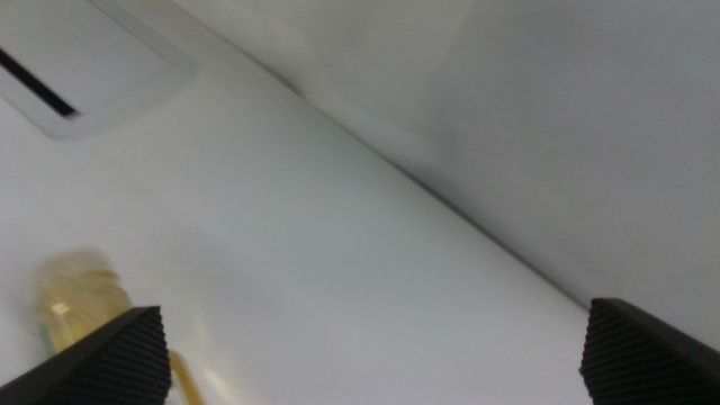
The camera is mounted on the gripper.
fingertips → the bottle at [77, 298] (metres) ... 0.234
